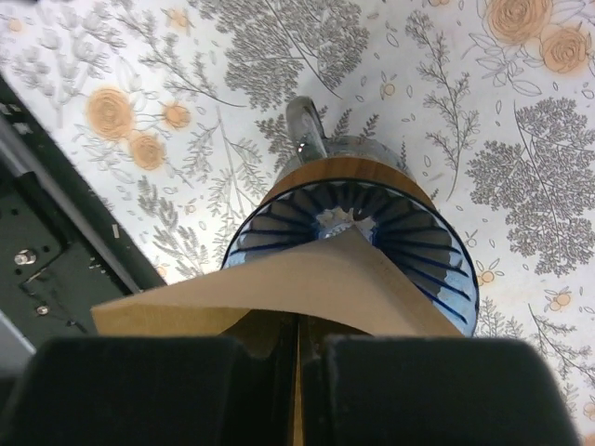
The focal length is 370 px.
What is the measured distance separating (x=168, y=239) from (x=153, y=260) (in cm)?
2.6

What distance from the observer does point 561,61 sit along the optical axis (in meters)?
0.24

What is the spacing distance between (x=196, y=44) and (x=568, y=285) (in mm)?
337

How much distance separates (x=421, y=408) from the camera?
0.03 meters

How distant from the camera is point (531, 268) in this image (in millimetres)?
280

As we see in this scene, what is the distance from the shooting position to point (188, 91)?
27.5cm

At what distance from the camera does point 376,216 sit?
0.14 metres

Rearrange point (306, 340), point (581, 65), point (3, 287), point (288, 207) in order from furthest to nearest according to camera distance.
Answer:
point (3, 287), point (581, 65), point (288, 207), point (306, 340)

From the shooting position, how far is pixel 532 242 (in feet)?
0.90

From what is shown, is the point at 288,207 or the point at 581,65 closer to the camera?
the point at 288,207

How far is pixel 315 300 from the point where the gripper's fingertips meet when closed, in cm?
5.0

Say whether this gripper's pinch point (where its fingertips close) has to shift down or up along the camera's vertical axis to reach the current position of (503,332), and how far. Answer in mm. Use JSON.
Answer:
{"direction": "down", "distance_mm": 67}

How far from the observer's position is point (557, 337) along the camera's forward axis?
29.2 centimetres

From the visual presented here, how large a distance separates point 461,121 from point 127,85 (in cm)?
25.2

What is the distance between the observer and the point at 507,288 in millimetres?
286

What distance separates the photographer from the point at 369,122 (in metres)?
0.27

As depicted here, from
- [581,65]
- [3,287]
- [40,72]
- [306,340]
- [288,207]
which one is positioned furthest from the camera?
[3,287]

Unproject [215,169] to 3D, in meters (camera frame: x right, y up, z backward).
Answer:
(-0.068, 0.046, -0.289)

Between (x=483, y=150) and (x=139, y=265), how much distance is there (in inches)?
11.73

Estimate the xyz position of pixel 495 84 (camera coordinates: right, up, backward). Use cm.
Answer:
(13.4, 9.9, -24.9)

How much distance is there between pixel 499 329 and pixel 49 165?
1.335 ft

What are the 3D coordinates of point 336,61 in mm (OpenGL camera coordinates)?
(25, 117, -257)

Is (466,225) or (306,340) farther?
(466,225)

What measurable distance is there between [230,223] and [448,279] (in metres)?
0.20

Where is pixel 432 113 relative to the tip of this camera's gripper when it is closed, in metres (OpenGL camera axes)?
(0.096, 0.100, -0.110)

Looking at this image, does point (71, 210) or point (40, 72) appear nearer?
point (40, 72)

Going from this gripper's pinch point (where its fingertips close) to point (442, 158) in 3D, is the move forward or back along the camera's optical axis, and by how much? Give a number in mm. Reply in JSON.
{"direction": "forward", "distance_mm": 117}
